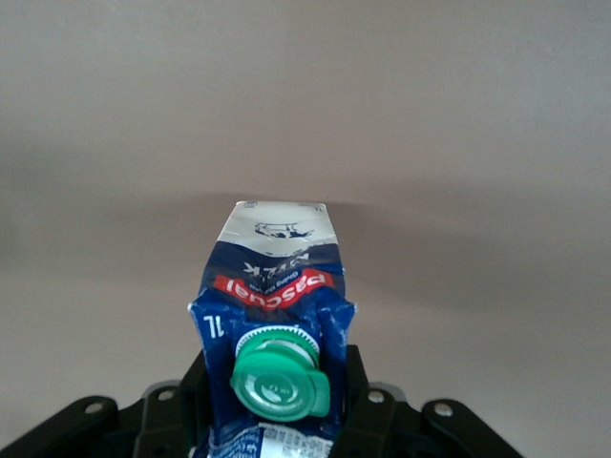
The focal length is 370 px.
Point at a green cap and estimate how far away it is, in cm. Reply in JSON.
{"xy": [279, 382], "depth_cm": 12.5}
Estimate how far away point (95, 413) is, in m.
0.104
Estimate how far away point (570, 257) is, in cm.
41.8
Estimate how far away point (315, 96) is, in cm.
36.6
